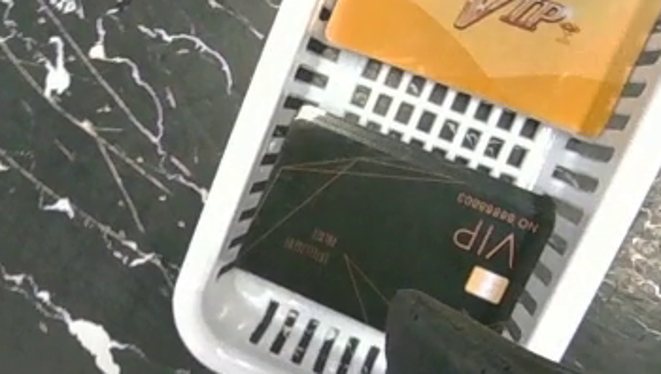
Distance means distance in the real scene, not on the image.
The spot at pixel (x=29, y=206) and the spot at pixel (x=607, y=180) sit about 19 cm from each other.
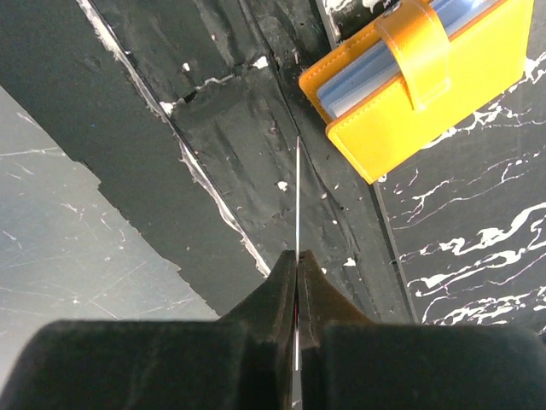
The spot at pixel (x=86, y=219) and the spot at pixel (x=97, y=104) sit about 7 cm from each other.
